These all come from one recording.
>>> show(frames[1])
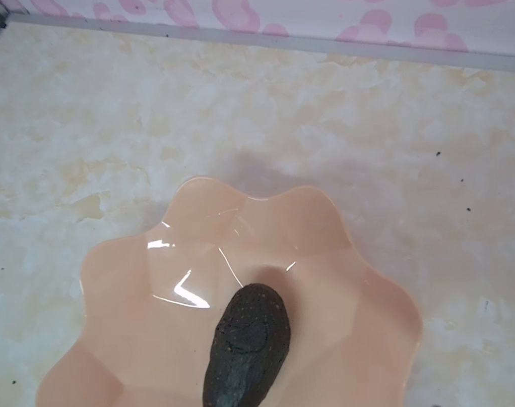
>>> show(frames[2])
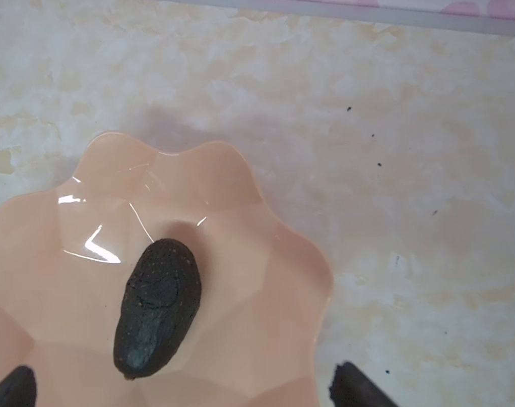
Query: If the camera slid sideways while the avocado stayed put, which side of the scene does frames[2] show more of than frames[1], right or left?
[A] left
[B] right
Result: B
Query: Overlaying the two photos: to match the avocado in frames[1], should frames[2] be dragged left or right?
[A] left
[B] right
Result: B
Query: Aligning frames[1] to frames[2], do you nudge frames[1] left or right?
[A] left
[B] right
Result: A
